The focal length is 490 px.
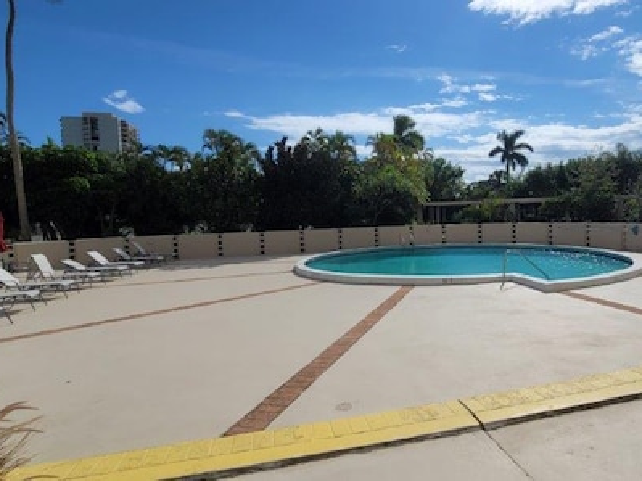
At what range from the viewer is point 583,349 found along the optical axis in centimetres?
531

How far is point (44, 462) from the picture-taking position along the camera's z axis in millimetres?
3717

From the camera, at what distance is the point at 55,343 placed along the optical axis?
7318 millimetres

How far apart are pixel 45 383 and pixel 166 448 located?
8.24 ft

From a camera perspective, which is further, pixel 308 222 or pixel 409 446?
pixel 308 222

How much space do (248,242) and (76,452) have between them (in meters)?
16.2

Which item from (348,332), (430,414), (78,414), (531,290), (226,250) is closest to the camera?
(430,414)

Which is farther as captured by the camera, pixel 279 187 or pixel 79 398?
pixel 279 187

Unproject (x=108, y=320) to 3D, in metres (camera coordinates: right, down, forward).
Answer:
(-3.40, 1.31, 8.64)

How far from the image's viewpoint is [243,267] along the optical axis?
15608 mm

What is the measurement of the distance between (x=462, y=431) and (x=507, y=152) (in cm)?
4648

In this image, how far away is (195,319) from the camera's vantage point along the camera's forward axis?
8.37 m

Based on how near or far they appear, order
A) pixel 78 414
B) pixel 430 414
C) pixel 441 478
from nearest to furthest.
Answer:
pixel 441 478
pixel 430 414
pixel 78 414

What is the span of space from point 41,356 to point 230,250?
1326 centimetres

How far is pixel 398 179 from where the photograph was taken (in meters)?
23.2

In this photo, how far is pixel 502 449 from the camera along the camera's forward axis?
323 cm

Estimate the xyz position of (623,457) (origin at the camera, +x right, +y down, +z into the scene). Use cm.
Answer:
(196, 141, 297)

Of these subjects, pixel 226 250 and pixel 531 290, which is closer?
pixel 531 290

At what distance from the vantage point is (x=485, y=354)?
5.39 meters

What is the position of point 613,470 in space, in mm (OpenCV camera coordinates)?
(1812, 1429, 2841)

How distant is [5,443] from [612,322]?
22.4 ft

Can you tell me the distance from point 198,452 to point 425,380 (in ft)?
7.19

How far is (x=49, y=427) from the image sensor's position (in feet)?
14.4
